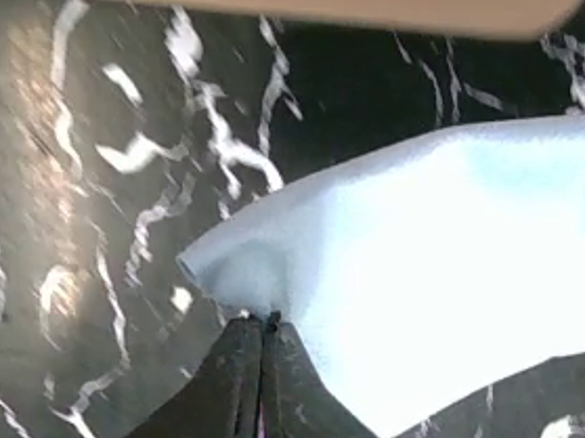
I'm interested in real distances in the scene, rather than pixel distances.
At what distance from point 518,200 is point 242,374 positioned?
0.066 m

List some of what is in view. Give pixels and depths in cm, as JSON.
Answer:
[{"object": "cloth", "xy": [562, 265], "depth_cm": 15.5}]

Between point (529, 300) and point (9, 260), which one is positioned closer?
point (529, 300)

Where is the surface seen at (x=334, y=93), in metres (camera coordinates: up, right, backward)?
(0.036, 0.012, -0.233)

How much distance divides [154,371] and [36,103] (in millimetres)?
92

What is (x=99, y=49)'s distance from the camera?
0.223 m

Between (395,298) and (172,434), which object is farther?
(395,298)

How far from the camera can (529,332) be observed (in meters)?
0.160

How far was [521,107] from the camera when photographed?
23.8 cm

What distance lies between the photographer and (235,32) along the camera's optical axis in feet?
0.736

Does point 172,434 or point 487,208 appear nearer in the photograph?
point 172,434

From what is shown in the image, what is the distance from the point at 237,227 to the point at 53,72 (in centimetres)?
11.3

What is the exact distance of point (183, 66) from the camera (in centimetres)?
22.7

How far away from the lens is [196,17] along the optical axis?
22.2 centimetres

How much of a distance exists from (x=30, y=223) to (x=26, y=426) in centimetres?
7.2

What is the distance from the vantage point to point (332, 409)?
99mm

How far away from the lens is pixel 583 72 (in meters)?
0.236

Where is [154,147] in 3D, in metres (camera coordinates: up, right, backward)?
(0.020, -0.040, -0.234)
